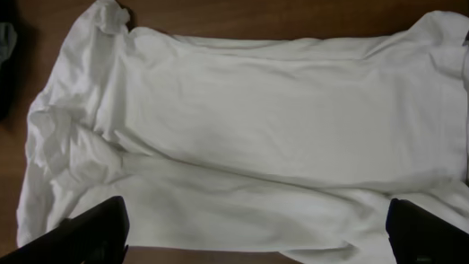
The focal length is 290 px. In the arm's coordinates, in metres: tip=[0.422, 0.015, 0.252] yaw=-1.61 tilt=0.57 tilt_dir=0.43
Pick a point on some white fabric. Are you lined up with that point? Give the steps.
White fabric: pixel (257, 141)
Going straight down, the gripper lands at: (326, 151)
Error right in the image ≈ -0.086 m
Error up in the image ≈ 0.010 m
Image right, in the arm's axes = (cos(yaw), sin(yaw)) = (cos(-1.61), sin(-1.61)) = (-0.039, -0.999)
Image up, in the arm's axes = (-sin(yaw), cos(yaw)) = (0.999, -0.039)
Move = error right · image right + error up · image up = -0.086 · (-0.039, -0.999) + 0.010 · (0.999, -0.039) = (0.013, 0.086) m
Target = tip + move = (0.422, 0.015) + (0.013, 0.086) = (0.435, 0.101) m
Distance to move = √(0.013² + 0.086²) = 0.087 m
Lined up (within 0.02 m)? 0.087 ≥ 0.02, so no
